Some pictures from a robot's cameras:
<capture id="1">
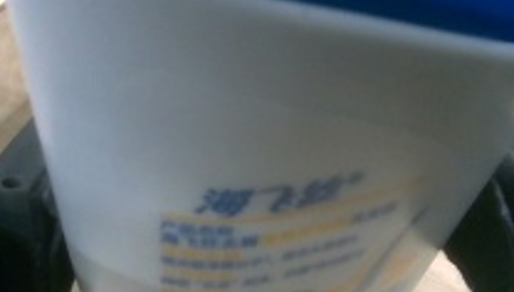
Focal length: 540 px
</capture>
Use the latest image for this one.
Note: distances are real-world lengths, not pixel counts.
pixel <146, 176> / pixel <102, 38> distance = 1.5 centimetres.
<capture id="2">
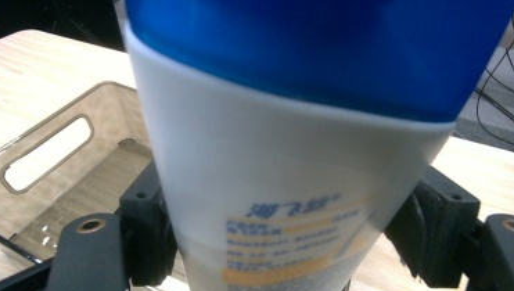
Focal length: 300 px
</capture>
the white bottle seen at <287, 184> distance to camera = 5.1 centimetres.
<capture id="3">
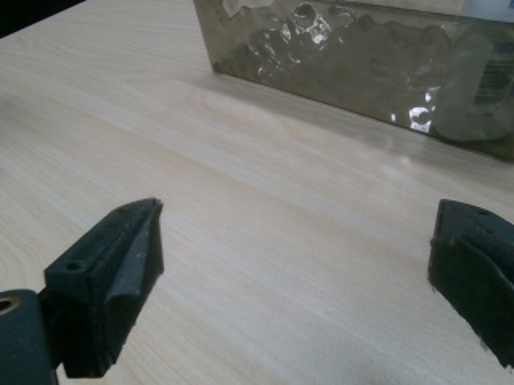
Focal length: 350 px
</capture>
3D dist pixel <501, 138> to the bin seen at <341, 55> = 10.6 centimetres.
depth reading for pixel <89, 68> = 37.7 centimetres.
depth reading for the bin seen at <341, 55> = 22.2 centimetres.
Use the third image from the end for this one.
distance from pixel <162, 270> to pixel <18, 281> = 2.3 centimetres.
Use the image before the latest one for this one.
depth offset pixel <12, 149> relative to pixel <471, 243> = 15.9 centimetres.
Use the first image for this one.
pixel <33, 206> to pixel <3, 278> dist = 1.1 centimetres.
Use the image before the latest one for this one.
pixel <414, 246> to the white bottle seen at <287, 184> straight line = 5.0 centimetres.
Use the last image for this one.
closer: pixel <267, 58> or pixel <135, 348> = Pixel <135, 348>.
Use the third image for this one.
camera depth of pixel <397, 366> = 13.9 centimetres.
